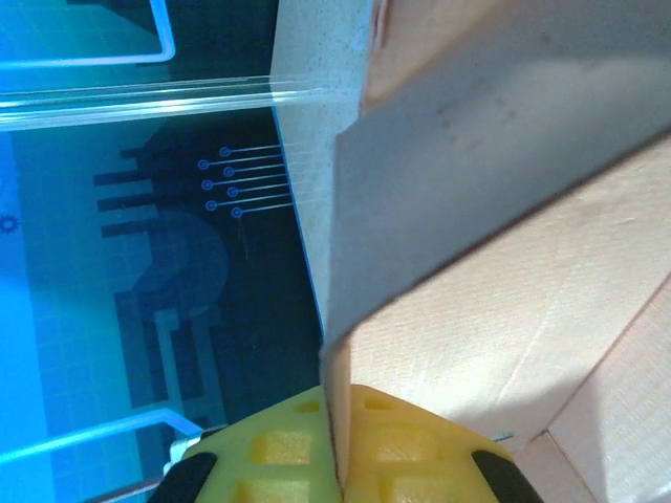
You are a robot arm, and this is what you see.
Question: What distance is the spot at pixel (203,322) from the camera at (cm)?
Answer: Roughly 64.5 cm from the viewpoint.

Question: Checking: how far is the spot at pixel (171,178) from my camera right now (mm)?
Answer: Close to 678 mm.

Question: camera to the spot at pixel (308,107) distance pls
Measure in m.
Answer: 0.470 m from the camera.

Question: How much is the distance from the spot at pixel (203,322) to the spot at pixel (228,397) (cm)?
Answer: I'd say 12.2 cm.

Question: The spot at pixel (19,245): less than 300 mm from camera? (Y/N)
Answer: N.

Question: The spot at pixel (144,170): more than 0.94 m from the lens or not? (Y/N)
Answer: N.

